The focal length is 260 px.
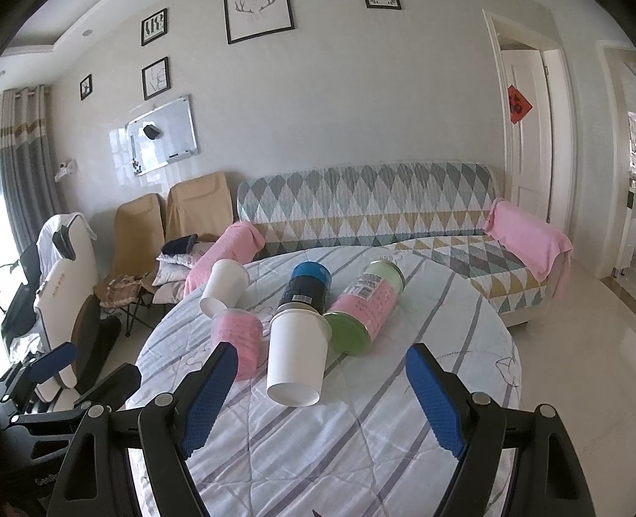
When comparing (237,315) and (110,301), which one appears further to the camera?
(110,301)

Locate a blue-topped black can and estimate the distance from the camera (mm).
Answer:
(304,288), 336 mm

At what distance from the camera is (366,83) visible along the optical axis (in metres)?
1.282

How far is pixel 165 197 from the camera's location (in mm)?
1603

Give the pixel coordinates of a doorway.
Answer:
[533,127]

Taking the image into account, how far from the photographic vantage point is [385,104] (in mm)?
1330

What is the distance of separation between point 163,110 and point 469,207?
2.054 metres

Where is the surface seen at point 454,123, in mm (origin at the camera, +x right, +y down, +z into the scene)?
(863, -882, 1341)

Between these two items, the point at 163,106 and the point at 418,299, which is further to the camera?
the point at 163,106

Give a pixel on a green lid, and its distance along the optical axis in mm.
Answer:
(348, 334), 278 mm

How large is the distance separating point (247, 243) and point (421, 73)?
146.5cm

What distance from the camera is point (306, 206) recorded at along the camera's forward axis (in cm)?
140.5

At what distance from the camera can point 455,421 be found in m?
0.059

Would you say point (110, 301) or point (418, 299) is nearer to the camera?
point (418, 299)

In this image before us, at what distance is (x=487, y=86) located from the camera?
1200 millimetres

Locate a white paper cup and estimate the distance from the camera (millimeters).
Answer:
[298,357], 235 millimeters

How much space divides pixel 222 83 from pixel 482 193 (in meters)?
1.723

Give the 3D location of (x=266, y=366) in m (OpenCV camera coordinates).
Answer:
(-0.062, 0.128, 0.290)

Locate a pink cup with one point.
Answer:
(235,342)

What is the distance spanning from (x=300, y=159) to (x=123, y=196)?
1414 millimetres

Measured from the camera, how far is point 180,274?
129.7 centimetres

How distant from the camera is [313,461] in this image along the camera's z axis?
0.174 meters
